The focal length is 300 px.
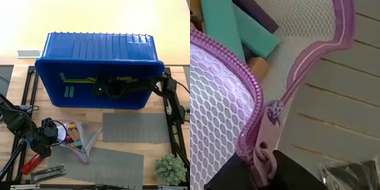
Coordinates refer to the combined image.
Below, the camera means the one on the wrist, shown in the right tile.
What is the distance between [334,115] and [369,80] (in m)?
0.058

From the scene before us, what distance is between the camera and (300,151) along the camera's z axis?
11.59 inches

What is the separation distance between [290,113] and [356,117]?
0.234 ft

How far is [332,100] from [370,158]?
2.75 inches

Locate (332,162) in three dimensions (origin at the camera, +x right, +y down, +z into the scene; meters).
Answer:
(0.045, 0.067, 0.302)

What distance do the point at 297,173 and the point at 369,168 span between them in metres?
0.247

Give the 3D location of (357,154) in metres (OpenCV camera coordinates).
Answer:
(0.071, 0.061, 0.313)

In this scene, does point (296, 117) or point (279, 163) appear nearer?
point (279, 163)

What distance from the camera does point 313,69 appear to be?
0.321 meters

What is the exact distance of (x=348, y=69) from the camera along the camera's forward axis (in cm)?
33.5

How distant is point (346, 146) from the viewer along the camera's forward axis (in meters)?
0.312

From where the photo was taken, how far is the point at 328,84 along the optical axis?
323mm

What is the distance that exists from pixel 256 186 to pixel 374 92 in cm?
27.0

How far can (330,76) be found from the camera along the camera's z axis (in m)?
0.326

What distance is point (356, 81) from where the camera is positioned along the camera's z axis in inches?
13.17

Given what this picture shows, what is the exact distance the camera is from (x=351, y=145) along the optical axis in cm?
31.4

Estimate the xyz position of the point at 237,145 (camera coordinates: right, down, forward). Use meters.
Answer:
(-0.016, 0.017, 0.099)

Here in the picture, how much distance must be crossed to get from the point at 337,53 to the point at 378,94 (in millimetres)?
61

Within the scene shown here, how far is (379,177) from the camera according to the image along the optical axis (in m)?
0.314
